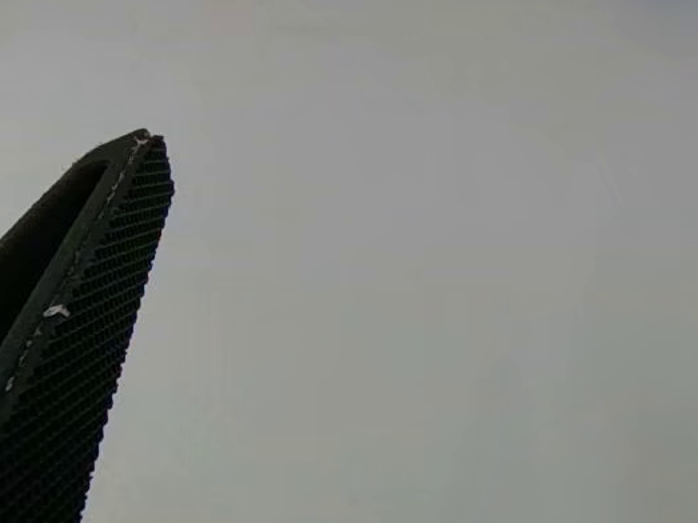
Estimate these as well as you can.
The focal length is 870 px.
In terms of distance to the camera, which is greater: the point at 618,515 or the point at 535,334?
point at 535,334

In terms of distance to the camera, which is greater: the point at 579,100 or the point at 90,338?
point at 579,100

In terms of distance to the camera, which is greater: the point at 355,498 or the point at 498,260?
point at 498,260

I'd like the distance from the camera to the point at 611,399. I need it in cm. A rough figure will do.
26

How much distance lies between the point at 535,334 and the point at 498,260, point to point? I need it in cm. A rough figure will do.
4

